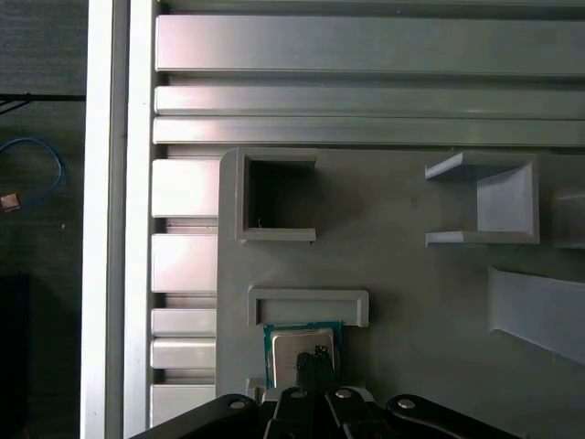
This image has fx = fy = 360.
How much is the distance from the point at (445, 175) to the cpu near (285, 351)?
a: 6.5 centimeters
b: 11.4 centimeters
b
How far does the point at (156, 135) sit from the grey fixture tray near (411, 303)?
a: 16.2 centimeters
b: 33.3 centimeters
a
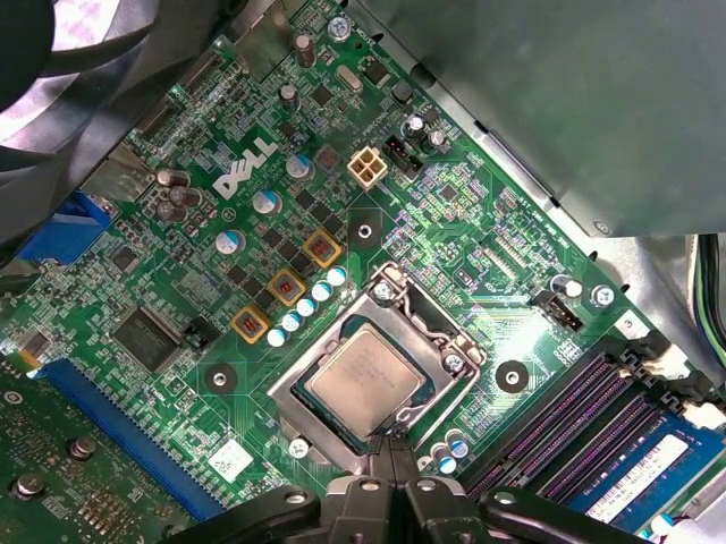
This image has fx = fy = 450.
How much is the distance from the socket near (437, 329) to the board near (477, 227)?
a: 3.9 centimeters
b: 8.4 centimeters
a
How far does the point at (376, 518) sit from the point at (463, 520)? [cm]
1.7 centimeters
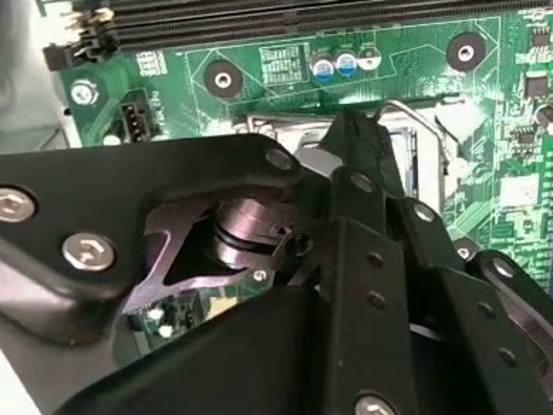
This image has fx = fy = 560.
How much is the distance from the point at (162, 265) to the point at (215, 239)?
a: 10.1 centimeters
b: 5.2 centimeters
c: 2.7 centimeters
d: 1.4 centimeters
d
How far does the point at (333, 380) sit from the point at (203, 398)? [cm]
1.5 centimeters
